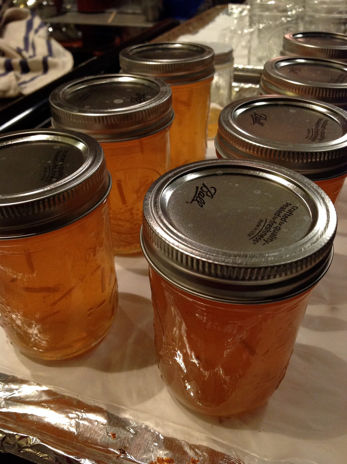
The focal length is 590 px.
I need the depth offset of the spot at pixel (122, 398) relative to the spot at pixel (159, 209), please. In m, please. 0.038 metres
Is the glass jar base at (61, 351) or is the silver metal lid at (238, 229) the farther one from the camera? The glass jar base
What's the distance to the spot at pixel (230, 353) from the camera position (m)? 0.245 metres
